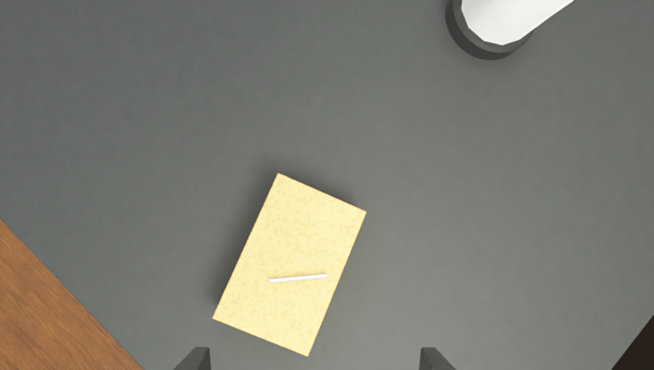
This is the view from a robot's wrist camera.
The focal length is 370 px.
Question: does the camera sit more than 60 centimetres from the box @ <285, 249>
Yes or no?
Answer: no

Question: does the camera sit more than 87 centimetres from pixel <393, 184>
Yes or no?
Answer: no

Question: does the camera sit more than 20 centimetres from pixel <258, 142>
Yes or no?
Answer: yes

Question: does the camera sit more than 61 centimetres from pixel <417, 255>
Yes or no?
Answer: no

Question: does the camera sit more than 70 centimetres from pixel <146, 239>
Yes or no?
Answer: no

